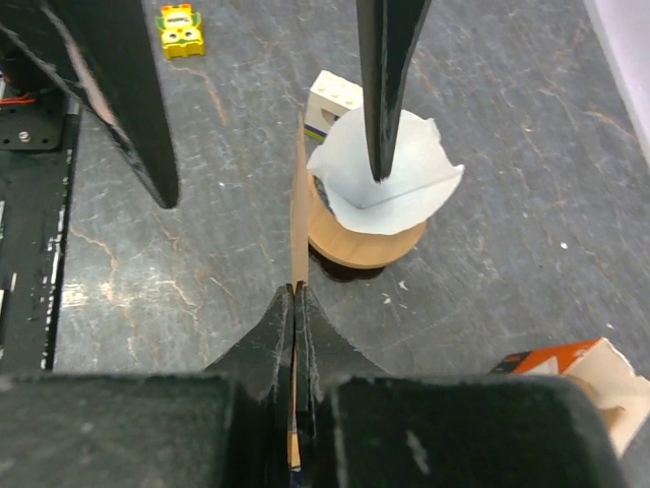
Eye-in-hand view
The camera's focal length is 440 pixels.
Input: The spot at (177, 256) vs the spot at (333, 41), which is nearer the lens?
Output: the spot at (177, 256)
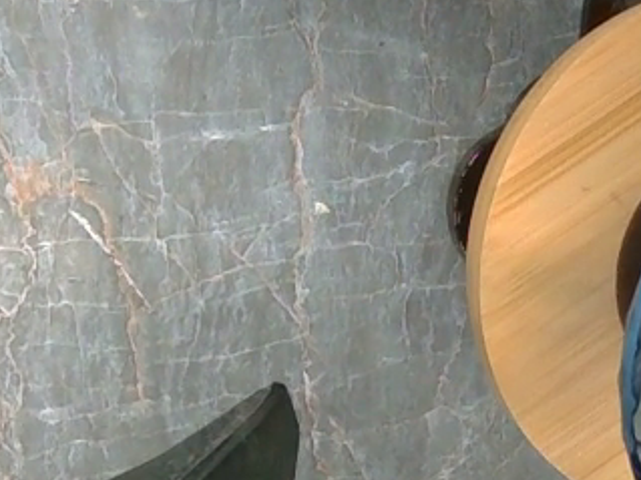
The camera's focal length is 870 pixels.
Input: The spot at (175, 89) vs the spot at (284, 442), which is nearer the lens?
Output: the spot at (284, 442)
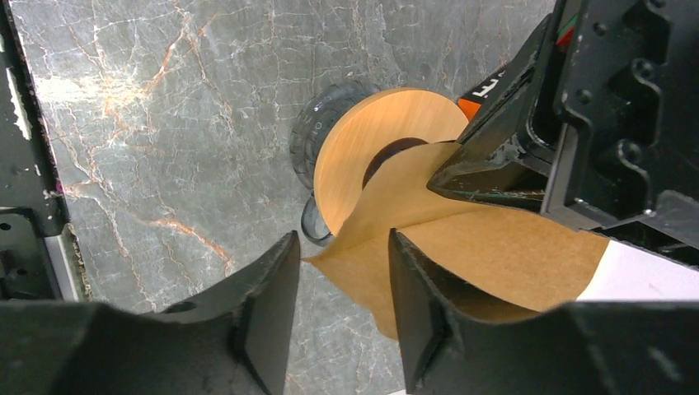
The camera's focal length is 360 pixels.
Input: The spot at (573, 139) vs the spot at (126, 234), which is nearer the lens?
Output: the spot at (573, 139)
